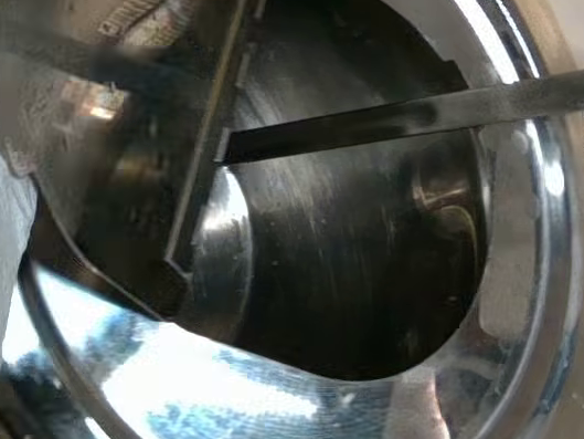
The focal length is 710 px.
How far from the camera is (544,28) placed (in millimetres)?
293

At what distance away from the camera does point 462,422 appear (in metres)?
0.23

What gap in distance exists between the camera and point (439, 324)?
23.6cm

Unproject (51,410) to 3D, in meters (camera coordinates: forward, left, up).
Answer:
(0.161, 0.054, -0.042)

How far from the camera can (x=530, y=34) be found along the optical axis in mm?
283

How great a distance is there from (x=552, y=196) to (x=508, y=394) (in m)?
0.07

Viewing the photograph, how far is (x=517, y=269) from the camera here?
0.25m

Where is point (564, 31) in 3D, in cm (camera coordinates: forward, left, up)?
(31.3, -12.0, 8.3)

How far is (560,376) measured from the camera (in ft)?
0.85

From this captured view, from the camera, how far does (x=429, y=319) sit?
0.23 metres

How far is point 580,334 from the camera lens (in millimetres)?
271

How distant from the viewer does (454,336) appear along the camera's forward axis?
237 mm

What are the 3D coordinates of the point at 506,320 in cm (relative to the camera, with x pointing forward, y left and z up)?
(24.8, -7.3, -3.4)
